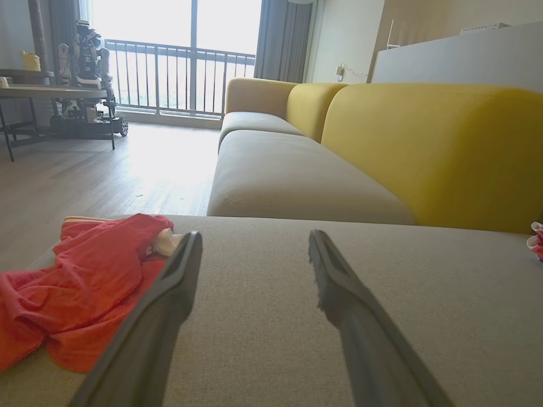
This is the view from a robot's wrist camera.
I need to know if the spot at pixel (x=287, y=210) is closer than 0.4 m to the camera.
No.
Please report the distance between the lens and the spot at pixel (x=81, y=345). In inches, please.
~8.5 in.
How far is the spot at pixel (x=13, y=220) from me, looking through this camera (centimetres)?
~106.5 cm.
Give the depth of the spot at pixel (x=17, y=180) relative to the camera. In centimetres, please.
~143.7 cm.
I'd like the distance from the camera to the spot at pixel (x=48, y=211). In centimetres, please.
~118.4 cm.
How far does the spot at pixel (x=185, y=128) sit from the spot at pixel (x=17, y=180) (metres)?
~2.325 m.
